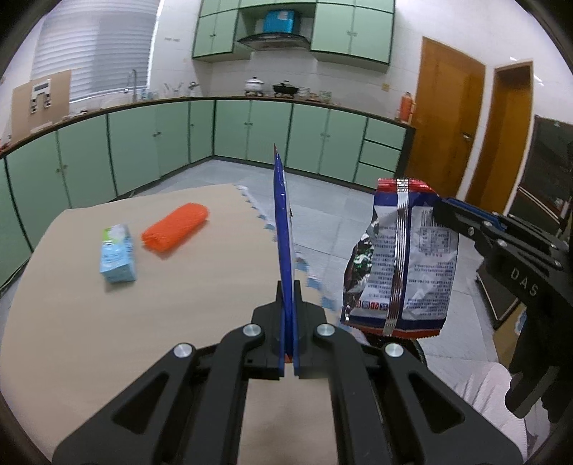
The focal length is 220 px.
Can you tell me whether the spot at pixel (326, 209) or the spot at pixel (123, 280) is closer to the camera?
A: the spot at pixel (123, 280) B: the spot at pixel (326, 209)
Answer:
A
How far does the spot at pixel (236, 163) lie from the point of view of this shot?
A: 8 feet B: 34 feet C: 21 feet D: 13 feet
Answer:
A
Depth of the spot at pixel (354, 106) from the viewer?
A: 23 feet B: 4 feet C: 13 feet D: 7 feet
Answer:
D
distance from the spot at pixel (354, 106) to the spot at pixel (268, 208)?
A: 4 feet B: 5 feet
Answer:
B
